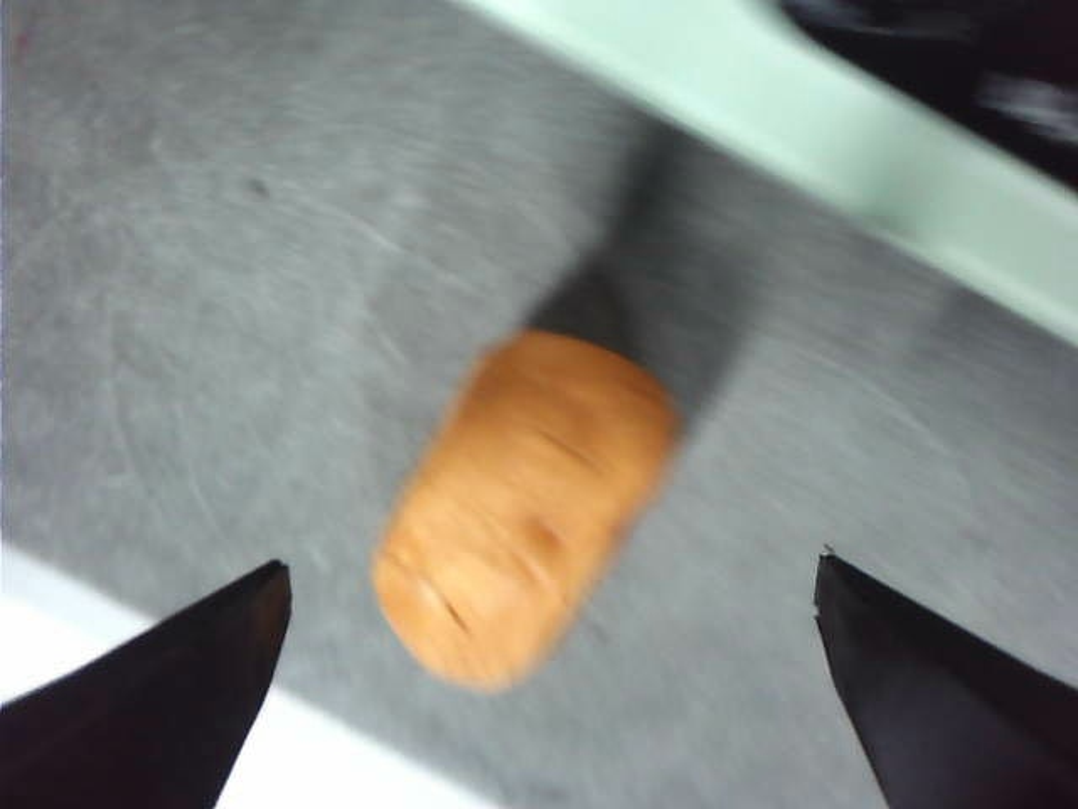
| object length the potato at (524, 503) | 8.4 centimetres. |
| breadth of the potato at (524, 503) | 4.5 centimetres. |
